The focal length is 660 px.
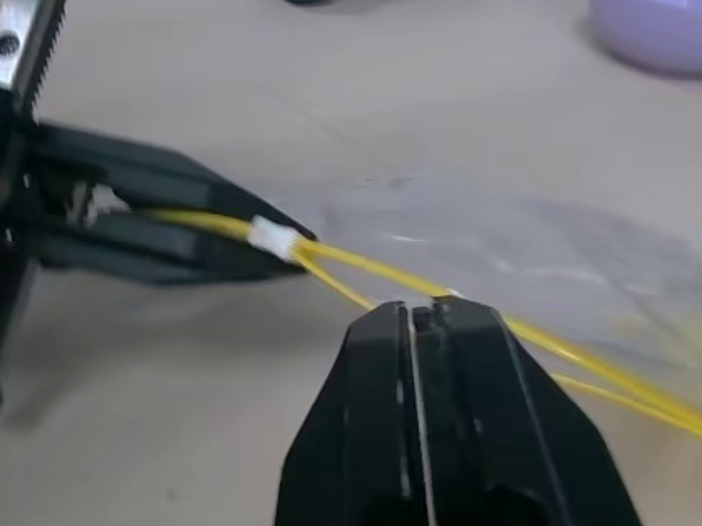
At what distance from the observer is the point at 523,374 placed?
0.072 meters

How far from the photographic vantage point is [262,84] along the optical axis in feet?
1.221

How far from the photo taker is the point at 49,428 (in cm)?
18.8

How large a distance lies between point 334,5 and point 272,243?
364mm

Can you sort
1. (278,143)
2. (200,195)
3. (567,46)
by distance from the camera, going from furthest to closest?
(567,46) > (278,143) > (200,195)

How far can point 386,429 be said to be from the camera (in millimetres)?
68

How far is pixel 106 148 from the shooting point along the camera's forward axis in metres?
0.173

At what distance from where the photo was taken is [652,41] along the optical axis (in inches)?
16.33

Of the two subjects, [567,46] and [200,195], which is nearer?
[200,195]

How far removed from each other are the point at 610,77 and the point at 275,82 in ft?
0.726

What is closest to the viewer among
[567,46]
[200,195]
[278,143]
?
[200,195]

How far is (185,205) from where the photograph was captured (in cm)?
17.5

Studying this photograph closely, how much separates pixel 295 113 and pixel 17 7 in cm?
19.0

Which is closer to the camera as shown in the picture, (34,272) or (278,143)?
(34,272)

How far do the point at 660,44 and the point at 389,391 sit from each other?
0.420m

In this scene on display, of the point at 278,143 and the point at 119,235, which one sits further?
the point at 278,143

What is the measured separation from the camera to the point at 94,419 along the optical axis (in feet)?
0.626

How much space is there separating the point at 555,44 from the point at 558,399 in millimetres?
454

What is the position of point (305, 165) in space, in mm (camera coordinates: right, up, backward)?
(-21, 45, -307)

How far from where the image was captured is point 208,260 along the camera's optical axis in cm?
17.6

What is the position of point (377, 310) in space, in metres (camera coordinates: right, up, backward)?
(0.004, -0.007, -0.091)

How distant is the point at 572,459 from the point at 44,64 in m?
0.168

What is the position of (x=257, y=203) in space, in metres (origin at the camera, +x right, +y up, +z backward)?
(-0.025, 0.016, -0.178)
